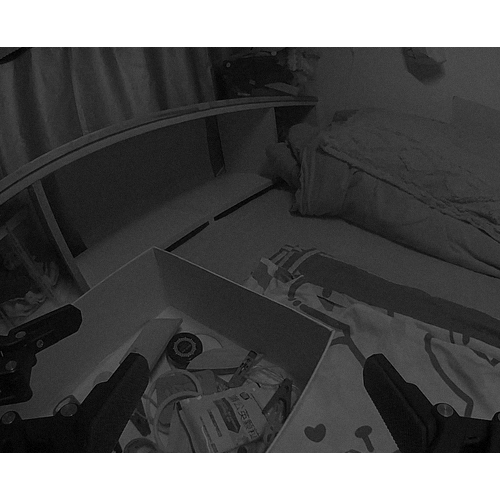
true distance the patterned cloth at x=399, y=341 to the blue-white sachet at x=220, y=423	26cm
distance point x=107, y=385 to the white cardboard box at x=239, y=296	21cm
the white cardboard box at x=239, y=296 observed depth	28cm
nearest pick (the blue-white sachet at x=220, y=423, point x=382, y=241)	the blue-white sachet at x=220, y=423
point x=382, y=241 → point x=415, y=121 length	46cm
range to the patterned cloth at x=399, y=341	29cm
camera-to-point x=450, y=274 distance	43cm
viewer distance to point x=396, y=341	30cm
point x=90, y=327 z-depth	27cm
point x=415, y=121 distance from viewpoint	61cm
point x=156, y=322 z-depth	35cm
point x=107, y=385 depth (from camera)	7cm
